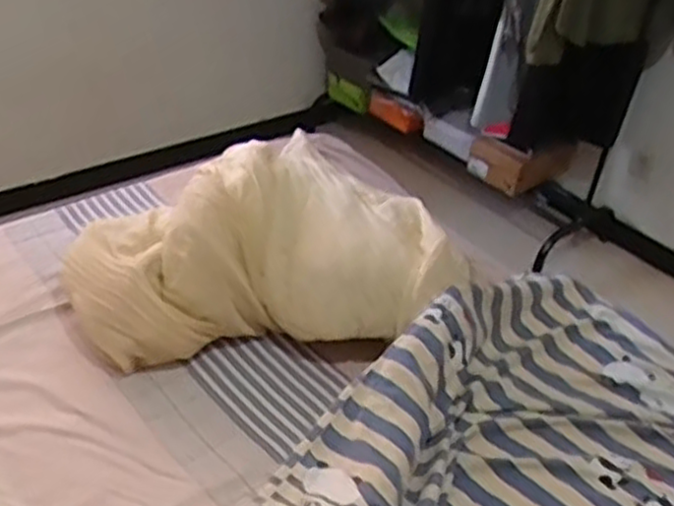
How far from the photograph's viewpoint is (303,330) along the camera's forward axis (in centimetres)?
145.0

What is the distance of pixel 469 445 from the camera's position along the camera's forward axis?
1276 mm

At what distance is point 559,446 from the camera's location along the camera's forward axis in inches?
51.29

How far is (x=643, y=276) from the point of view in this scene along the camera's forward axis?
230.6cm

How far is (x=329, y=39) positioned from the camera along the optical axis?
2.808m

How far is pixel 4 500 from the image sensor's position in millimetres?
1176

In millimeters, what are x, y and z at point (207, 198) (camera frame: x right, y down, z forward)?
(-245, -103, 1438)

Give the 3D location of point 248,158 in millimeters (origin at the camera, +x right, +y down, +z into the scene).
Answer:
(-178, -189, 1529)

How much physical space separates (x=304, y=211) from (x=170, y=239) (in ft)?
0.886

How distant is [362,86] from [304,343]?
4.939 feet

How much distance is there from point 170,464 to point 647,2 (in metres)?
1.768

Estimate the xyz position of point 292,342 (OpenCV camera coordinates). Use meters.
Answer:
(-0.086, 0.174, 1.486)

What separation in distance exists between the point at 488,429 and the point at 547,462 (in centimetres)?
11.0

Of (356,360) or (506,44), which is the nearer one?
(356,360)

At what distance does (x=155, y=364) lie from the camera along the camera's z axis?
1420 millimetres

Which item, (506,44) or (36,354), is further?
(506,44)

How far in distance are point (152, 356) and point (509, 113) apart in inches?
57.28

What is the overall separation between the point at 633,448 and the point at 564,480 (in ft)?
0.509

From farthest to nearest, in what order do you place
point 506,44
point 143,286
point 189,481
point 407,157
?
point 407,157
point 506,44
point 143,286
point 189,481

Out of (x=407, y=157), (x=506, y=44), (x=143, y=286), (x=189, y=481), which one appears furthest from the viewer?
(x=407, y=157)

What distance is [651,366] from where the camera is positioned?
1440mm

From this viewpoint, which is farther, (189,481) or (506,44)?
(506,44)

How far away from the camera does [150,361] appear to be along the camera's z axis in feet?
4.634
